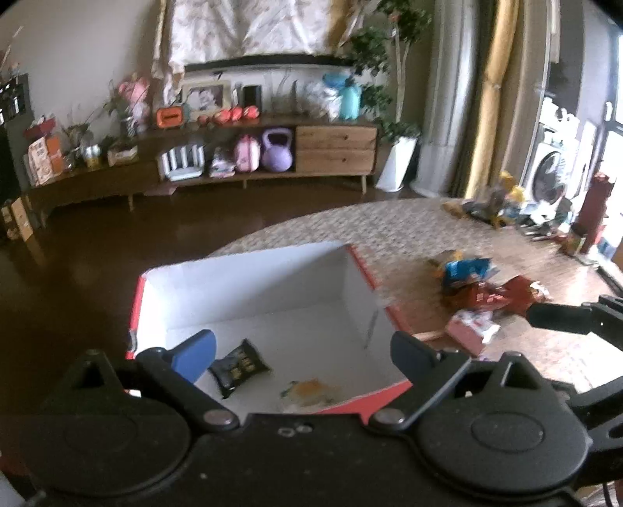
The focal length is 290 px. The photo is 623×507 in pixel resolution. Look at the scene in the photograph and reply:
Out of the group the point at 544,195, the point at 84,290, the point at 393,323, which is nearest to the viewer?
the point at 393,323

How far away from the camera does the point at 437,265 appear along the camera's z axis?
1.740 ft

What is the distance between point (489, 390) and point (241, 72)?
2.028 m

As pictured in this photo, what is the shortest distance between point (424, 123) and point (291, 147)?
94.3 cm

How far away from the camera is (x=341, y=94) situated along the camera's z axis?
154.3cm

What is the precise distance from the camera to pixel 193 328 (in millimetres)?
394

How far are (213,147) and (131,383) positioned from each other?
1874mm

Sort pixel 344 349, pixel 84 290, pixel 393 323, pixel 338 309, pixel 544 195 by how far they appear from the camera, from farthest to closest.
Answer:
pixel 544 195
pixel 84 290
pixel 338 309
pixel 344 349
pixel 393 323

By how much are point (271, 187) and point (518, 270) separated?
1.602 metres

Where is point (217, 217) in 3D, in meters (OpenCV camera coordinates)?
(-0.506, -0.278, 1.600)

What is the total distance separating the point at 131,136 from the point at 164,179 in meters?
0.383

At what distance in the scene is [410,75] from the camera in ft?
5.073

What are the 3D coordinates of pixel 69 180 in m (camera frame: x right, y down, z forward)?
(-1.574, -0.568, 1.400)

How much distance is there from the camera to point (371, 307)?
34.0 centimetres

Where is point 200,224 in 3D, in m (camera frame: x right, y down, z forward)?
(-0.592, -0.231, 1.550)

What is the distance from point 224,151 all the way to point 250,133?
0.201 metres

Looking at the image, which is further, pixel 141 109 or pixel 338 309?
pixel 141 109

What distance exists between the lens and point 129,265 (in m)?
1.276

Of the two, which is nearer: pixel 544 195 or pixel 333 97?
pixel 333 97

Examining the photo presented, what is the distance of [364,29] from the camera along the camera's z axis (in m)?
1.314

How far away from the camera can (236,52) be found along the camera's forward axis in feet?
4.478

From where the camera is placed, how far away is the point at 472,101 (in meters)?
1.434

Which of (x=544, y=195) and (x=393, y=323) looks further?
(x=544, y=195)
